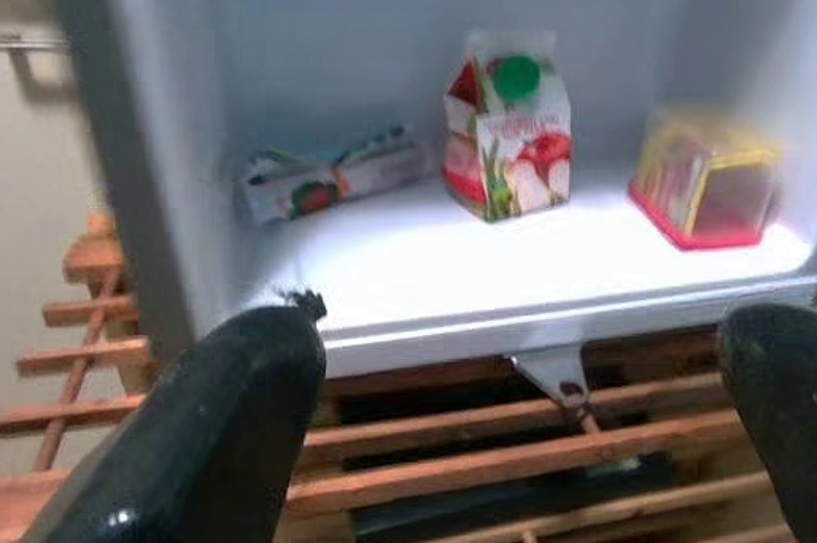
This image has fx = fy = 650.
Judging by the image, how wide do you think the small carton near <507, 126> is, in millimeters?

80mm.

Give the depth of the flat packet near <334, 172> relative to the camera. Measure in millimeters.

428mm.

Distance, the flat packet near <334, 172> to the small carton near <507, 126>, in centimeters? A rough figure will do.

12cm.

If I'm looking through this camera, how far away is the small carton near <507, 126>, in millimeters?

412mm.

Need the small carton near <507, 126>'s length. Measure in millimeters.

118mm.

